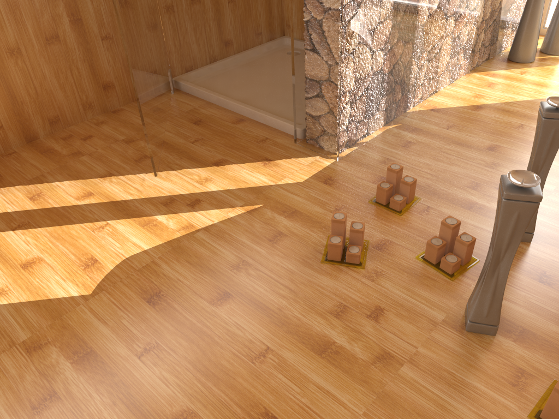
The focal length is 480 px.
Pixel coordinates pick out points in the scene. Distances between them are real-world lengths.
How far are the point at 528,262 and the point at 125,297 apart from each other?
125cm

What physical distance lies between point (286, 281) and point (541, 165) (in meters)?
0.84

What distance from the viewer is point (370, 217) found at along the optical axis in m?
1.73

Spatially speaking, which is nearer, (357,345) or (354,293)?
(357,345)

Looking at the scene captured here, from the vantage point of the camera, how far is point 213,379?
1.23 m

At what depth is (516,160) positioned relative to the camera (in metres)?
1.99

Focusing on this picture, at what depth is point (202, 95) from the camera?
2625mm

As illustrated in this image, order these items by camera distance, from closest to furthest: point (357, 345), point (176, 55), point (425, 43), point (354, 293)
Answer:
point (357, 345) → point (354, 293) → point (425, 43) → point (176, 55)

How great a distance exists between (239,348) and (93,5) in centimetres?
184

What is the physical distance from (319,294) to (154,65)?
4.44ft

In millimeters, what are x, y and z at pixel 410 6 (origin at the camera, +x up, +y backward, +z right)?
(837, -1997, 542)

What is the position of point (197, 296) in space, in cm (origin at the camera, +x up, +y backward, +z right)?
(-26, -147, -25)

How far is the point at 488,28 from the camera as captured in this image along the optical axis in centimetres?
266

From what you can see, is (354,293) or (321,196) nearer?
(354,293)

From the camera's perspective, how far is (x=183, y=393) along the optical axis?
1206 mm

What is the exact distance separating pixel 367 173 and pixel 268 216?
47cm

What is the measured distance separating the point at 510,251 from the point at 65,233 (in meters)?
1.45

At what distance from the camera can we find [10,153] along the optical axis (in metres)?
2.25

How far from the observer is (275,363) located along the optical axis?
1.26 meters

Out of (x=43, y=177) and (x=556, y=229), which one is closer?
(x=556, y=229)

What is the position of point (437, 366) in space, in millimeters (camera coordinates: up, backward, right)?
(-400, -1231, 402)

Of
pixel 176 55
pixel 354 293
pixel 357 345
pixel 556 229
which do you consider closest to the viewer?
pixel 357 345

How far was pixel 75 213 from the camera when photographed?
184 centimetres
